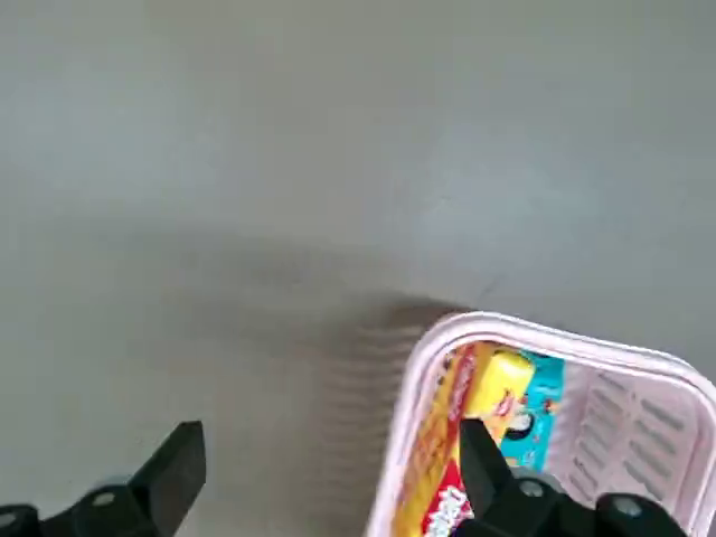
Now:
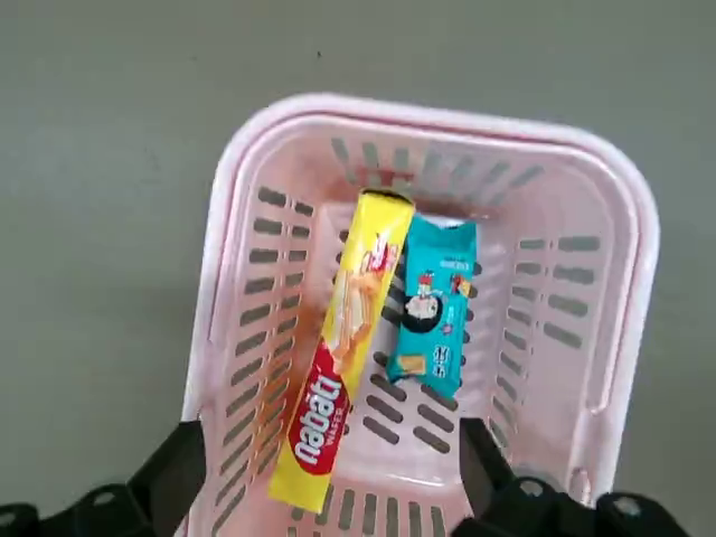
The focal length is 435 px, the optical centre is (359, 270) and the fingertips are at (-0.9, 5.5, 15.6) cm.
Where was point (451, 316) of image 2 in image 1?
[540, 428]
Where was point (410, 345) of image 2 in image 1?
[507, 449]
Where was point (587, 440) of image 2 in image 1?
out of view
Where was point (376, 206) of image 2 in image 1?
[506, 366]
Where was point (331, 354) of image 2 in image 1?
[460, 472]
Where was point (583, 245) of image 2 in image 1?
[665, 417]
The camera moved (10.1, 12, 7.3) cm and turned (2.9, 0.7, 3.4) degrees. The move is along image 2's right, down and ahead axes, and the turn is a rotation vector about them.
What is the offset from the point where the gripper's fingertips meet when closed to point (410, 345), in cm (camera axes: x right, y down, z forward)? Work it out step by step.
In image 1: (507, 449)
Lens distortion: small
With the camera's turn undone = (507, 449) rotated by (-2.9, -0.7, -3.4) degrees = (515, 465)
Disparity in y = 465 - 345 = 120 px
Pixels from centre = 465 - 270 = 195 px
Depth = (focal length × move down - pixels from centre × move ahead) / disparity = (435 × 12 - 195 × 7.3) / 120 = (5220 - 1423.5) / 120 = 3796.5 / 120 = 31.6 cm
Right of the camera = (x - centre x) × depth / focal length = (410 - 359) × 31.6 / 435 = 3.7 cm
Down from the camera = (y - centre y) × depth / focal length = (345 - 270) × 31.6 / 435 = 5.4 cm
Offset = (right, down, depth) - fingertips = (3.7, 5.4, 31.6) - (-0.9, 5.5, 15.6) = (4.6, -0.1, 16.0) cm
Is that point where the fingertips would close? no
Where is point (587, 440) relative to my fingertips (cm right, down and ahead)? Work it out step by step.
In image 1: out of view, so can't triangulate
Estimated depth ≈ 19.9 cm
Right of the camera ≈ 10.6 cm
Down from the camera ≈ 7.9 cm
Offset = (right, down, depth) - fingertips = (10.6, 7.9, 19.9) - (-0.9, 5.5, 15.6) = (11.5, 2.4, 4.3) cm
Is that point where the fingertips would close? no
